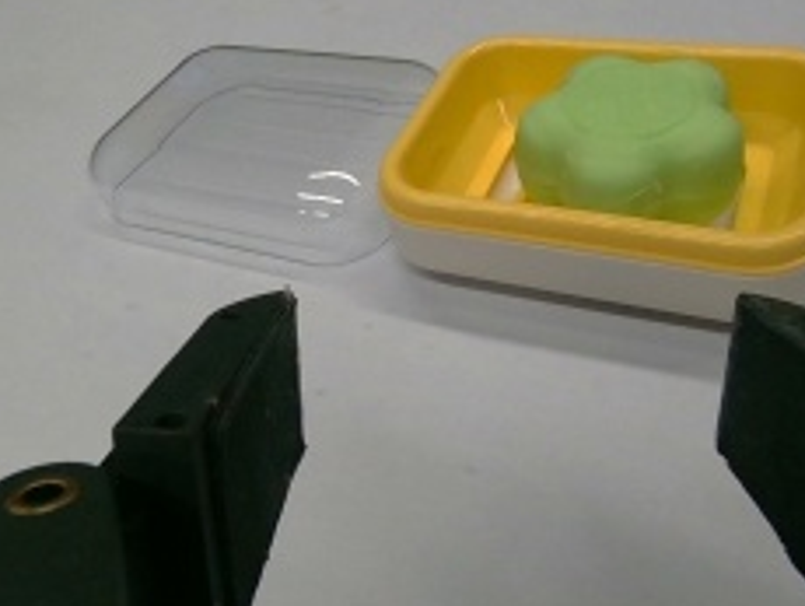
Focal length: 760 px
The yellow soap dish lies at roughly 200 millimeters from the camera.
Measured point to point, the green flower-shaped soap at (628, 138) and the yellow soap dish at (617, 243) are 30 millimeters apart.
Looking through the camera, the green flower-shaped soap is about 205 millimeters away.
The true width of the green flower-shaped soap is 63 millimeters.
